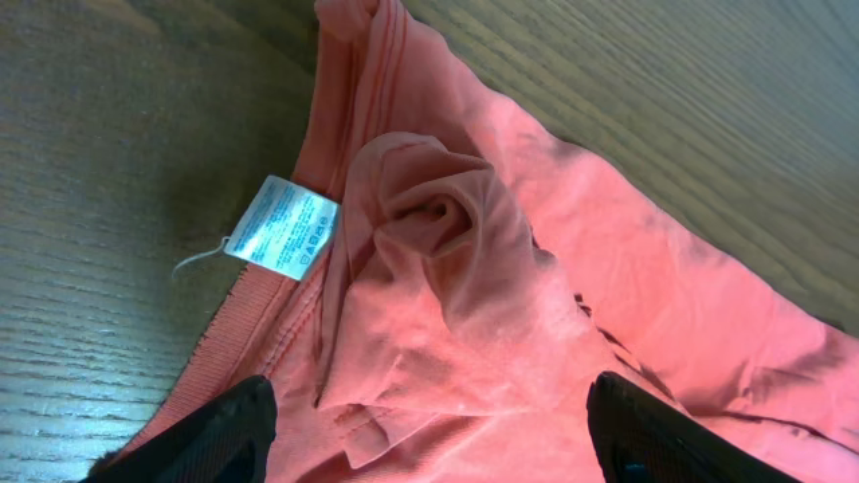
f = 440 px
Moving the fabric located at (508,279) toward the white label: is that a move to the left or to the right in this view?
[A] right
[B] left
-> B
Do you think the white label is narrow enough for the gripper fingers if they open to 60 mm?
[A] Yes
[B] No
-> A
